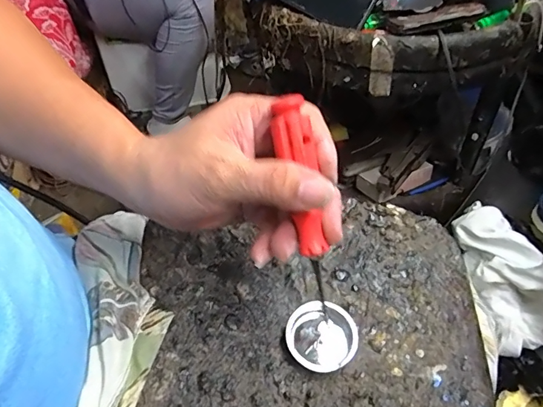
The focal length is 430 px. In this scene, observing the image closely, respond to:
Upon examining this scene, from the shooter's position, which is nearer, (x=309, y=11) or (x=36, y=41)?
(x=36, y=41)

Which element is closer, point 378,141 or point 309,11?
point 309,11

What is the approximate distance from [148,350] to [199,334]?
0.032 metres

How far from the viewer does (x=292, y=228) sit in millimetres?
250

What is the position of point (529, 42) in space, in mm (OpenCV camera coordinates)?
(294, -184, 460)

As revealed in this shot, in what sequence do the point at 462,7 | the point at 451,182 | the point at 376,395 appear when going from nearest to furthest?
the point at 376,395, the point at 462,7, the point at 451,182

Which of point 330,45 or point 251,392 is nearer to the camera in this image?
point 251,392

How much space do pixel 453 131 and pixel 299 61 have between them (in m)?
0.317

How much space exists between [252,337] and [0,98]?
226 mm

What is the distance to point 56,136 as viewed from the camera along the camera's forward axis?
11.06 inches

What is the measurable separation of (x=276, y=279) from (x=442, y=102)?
1.552 ft

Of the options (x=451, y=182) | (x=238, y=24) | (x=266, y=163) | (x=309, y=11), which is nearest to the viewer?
(x=266, y=163)

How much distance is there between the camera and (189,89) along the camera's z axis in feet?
3.554

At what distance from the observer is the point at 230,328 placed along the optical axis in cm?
29.4

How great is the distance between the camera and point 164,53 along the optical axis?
0.996 meters

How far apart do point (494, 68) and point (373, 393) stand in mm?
384

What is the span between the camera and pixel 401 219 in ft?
1.162

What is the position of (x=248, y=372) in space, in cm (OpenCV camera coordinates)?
(-1.4, 10.6, 27.6)

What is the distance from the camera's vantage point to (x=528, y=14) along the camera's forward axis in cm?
44.5

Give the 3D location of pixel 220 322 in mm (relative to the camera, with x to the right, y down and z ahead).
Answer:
(-34, 80, 296)

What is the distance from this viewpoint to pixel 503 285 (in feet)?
2.010

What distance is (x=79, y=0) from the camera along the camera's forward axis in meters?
0.989

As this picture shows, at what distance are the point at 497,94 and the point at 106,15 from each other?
87.2 centimetres
